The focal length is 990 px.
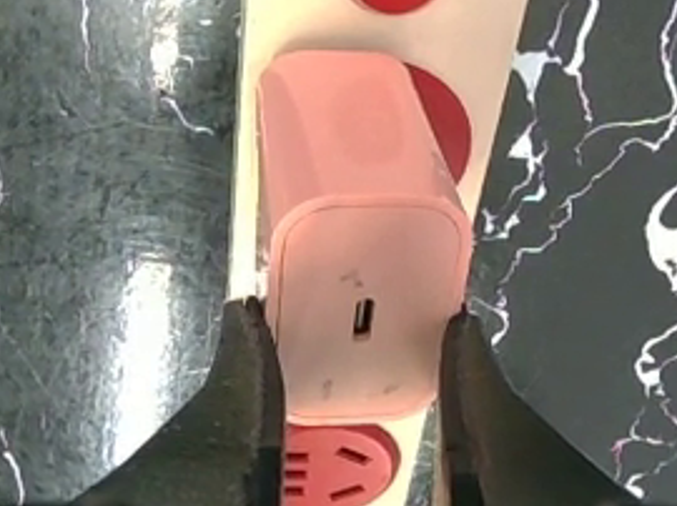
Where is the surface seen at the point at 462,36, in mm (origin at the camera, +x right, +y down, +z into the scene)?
(20, -35, 157)

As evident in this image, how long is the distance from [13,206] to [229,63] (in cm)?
5.9

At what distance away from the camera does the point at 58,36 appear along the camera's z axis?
187 mm

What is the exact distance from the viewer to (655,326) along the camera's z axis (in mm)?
251

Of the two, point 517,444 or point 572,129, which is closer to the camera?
point 517,444

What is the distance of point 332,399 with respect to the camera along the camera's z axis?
0.143m

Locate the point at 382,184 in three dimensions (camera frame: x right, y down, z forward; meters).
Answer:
(0.006, -0.009, 0.127)

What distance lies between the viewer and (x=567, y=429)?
96 millimetres

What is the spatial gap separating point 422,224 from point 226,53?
0.080 m

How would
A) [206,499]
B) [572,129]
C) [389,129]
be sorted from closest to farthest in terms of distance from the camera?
[206,499], [389,129], [572,129]

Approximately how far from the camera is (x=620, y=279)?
0.240 m

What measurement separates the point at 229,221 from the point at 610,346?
10.7cm

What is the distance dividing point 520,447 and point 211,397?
3.4 centimetres

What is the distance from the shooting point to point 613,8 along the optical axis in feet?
0.625

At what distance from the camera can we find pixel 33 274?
0.743 feet

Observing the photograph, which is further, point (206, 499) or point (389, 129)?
point (389, 129)

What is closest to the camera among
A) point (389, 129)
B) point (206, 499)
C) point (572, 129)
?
point (206, 499)

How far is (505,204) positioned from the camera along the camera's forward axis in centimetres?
22.2

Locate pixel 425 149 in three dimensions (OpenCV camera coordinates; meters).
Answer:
(0.012, -0.014, 0.135)

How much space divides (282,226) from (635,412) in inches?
7.10

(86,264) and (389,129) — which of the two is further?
(86,264)

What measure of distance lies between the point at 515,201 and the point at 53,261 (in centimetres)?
10.5

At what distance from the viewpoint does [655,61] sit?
199 mm
